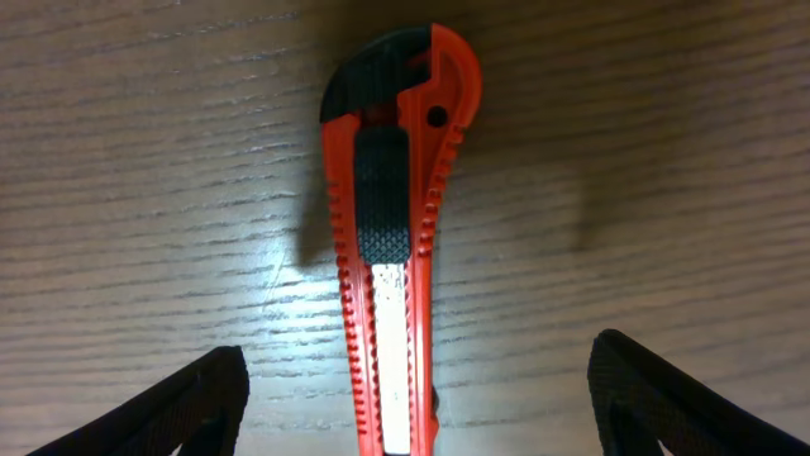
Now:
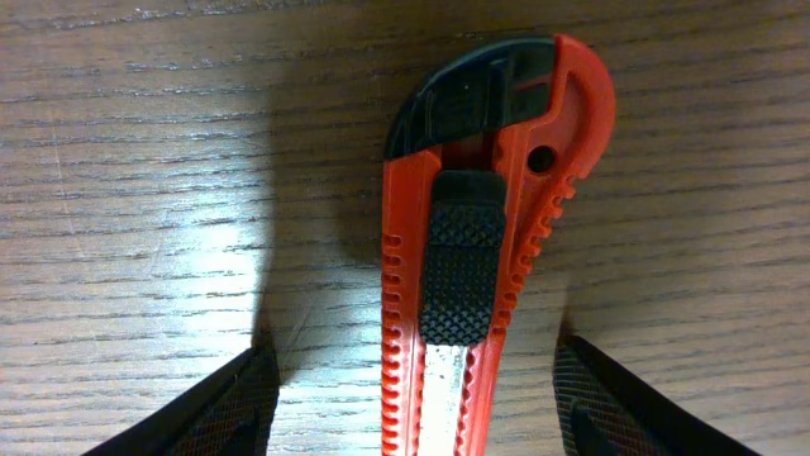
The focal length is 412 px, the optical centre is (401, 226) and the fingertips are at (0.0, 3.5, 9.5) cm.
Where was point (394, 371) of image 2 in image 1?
[348, 291]
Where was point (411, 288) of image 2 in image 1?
[350, 219]
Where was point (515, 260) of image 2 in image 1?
[426, 194]
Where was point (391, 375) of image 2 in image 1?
[347, 296]
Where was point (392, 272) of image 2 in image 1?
[336, 210]
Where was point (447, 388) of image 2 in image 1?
[394, 308]
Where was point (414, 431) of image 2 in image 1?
[370, 343]
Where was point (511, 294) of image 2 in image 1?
[429, 223]
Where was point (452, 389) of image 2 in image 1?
[397, 309]
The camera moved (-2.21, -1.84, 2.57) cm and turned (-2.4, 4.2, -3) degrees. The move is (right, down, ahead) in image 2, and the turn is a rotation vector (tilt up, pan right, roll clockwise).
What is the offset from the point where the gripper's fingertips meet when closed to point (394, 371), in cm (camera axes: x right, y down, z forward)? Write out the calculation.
In image 1: (348, 291)
Lens distortion: small
With the camera's turn undone = (348, 291) rotated by (2.4, -4.2, 3) degrees = (314, 270)
Shift in y = 270 - 371 = -101 px
Pixels from centre = 270 - 226 = 44 px
Depth = (focal length * move down - pixels from centre * move ahead) / shift = (412 * (-1.84) - 44 * 2.57) / (-101) = (-758.08 - 113.08) / (-101) = -871.16 / (-101) = 8.6 cm
Right of the camera = (x - centre x) * depth / focal length = (394 - 401) * 8.6 / 412 = -0.1 cm
Down from the camera = (y - centre y) * depth / focal length = (371 - 226) * 8.6 / 412 = 3.0 cm
Offset = (right, down, depth) - fingertips = (-0.1, 3.0, 8.6) - (0.0, 3.5, 9.5) = (-0.1, -0.5, -0.9) cm
Would the fingertips close on that exact spot? yes
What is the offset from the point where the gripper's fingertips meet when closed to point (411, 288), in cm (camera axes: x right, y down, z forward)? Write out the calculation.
In image 1: (350, 219)
Lens distortion: small
With the camera's turn undone = (350, 219) rotated by (2.4, -4.2, 3) degrees = (320, 198)
Shift in x = 320 - 411 = -91 px
Pixels from centre = 320 - 401 = -81 px
Depth = (focal length * move right - pixels from centre * move ahead) / shift = (412 * (-2.21) - (-81) * 2.57) / (-91) = (-910.52 - (-208.17)) / (-91) = -702.35 / (-91) = 7.7 cm
Right of the camera = (x - centre x) * depth / focal length = (411 - 401) * 7.7 / 412 = 0.2 cm
Down from the camera = (y - centre y) * depth / focal length = (288 - 226) * 7.7 / 412 = 1.2 cm
Offset = (right, down, depth) - fingertips = (0.2, 1.2, 7.7) - (0.0, 3.5, 9.5) = (0.2, -2.3, -1.8) cm
Would the fingertips close on that exact spot? no
